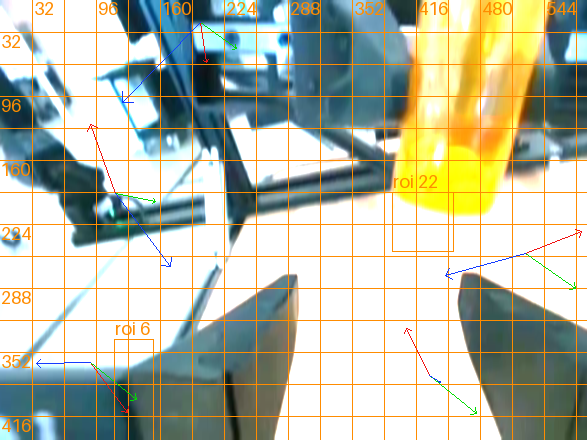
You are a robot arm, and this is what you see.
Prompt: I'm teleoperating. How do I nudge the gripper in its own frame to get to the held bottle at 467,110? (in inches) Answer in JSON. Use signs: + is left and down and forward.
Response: {"left_in": -0.5, "down_in": -1.9, "forward_in": -0.8}

